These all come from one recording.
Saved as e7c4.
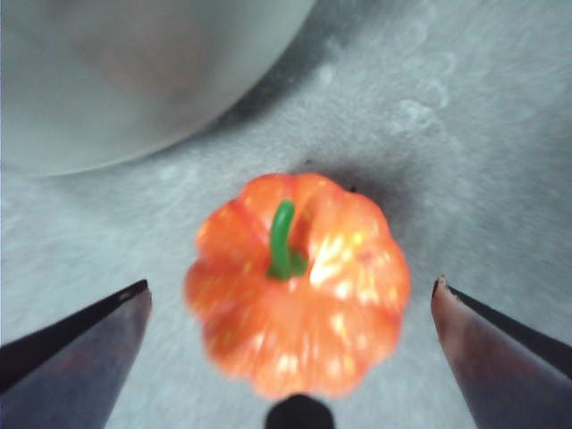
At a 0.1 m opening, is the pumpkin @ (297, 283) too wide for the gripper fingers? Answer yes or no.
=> no
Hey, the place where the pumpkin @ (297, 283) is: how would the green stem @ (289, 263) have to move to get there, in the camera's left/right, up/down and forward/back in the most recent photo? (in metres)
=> right by 0.003 m, down by 0.007 m and forward by 0.004 m
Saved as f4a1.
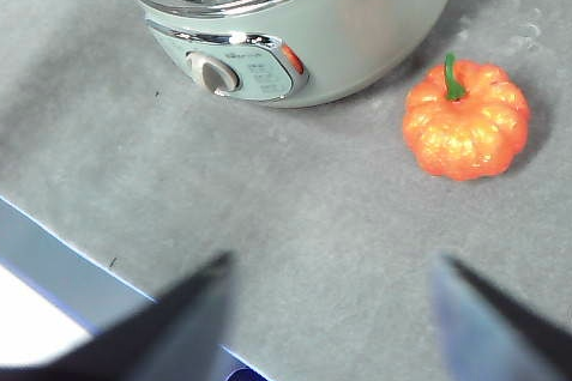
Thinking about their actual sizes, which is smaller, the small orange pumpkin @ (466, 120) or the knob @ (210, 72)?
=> the knob
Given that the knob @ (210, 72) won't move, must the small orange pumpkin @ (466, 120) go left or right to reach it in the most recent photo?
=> left
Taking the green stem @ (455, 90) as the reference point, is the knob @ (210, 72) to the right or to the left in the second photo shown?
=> left
